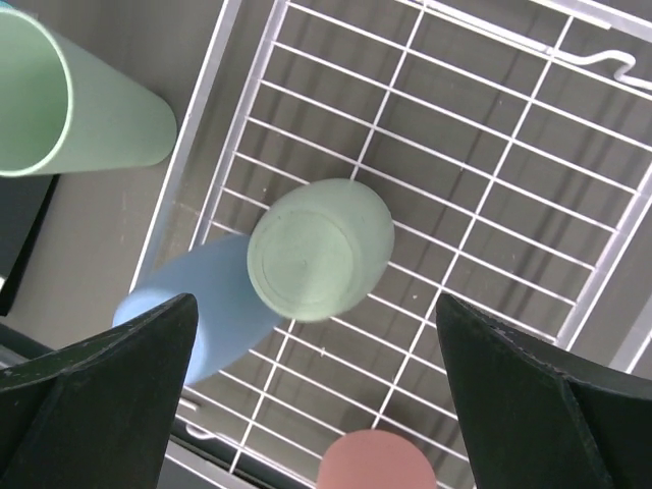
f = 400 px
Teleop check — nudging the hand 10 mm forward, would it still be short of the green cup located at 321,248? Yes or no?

Yes

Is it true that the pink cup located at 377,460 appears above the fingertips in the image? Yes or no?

No

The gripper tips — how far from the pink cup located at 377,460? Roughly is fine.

166 mm

